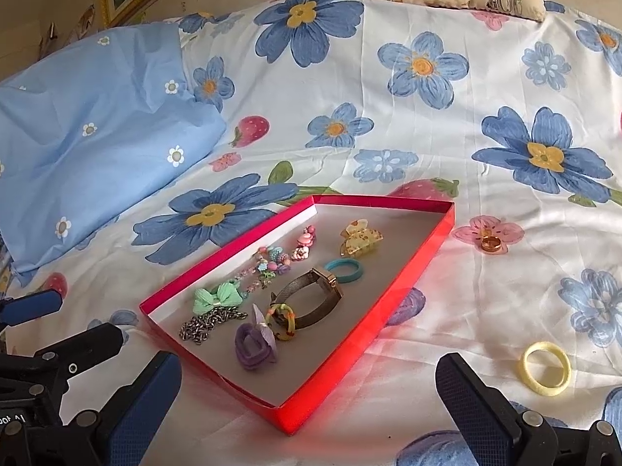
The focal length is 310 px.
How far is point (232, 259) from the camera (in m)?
0.357
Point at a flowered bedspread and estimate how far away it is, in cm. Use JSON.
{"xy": [430, 124], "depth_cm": 52.4}
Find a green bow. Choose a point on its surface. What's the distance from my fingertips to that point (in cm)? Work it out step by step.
Where the fingertips would meet: at (308, 349), depth ≈ 12.9 cm
Green bow: at (226, 295), depth ≈ 27.5 cm
Ahead = object depth - fingertip depth = 27.5 - 12.9 = 14.6 cm
Right of the fingertips ≈ -7.3 cm
Down from the fingertips ≈ -0.9 cm
Total distance = sqrt(ahead^2 + right^2 + down^2) = sqrt(14.6^2 + (-7.3)^2 + (-0.9)^2) = 16.3 cm
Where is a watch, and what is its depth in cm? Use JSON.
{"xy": [326, 279], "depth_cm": 25.3}
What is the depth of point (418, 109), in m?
0.524
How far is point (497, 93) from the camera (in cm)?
44.2
